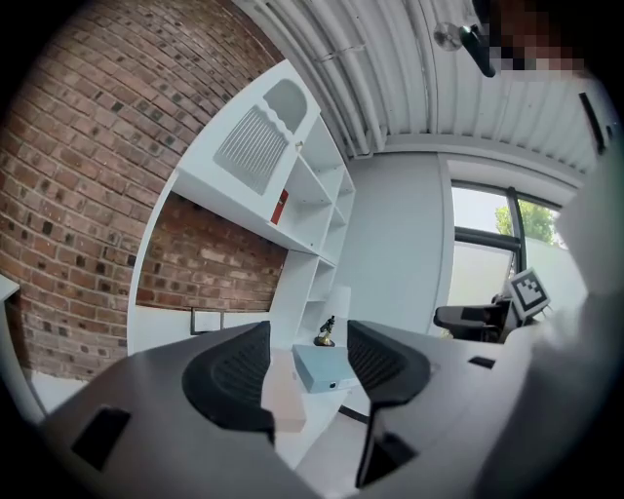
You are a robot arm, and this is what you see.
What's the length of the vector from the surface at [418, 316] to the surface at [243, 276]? Approximately 1281mm
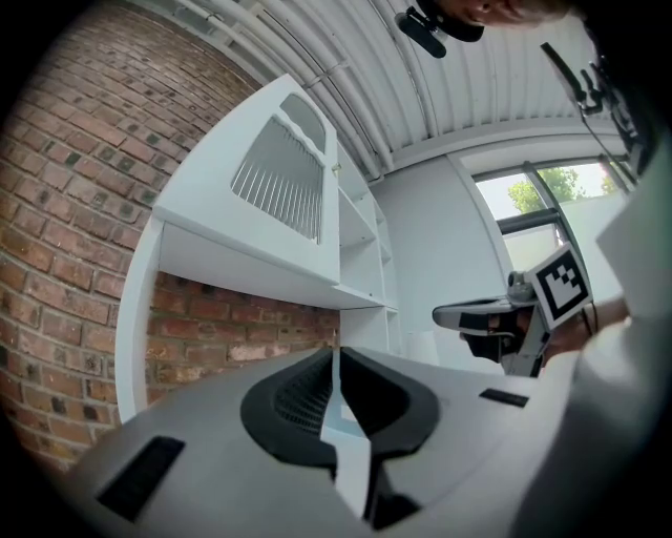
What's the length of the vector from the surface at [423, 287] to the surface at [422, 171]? Approximately 1229mm
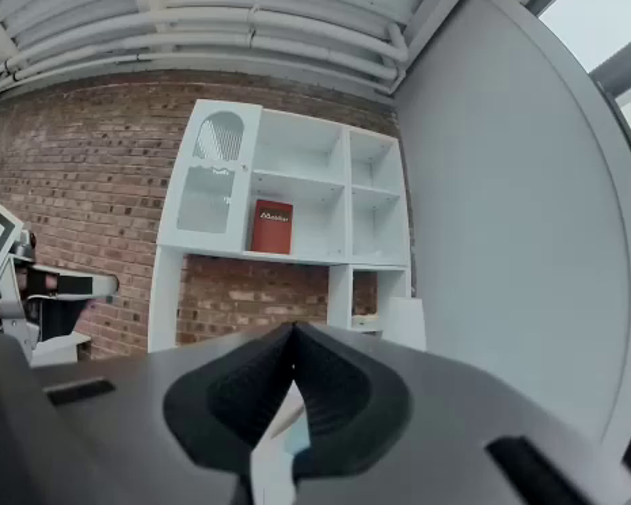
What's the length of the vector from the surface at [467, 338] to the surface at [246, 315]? Approximately 1078mm
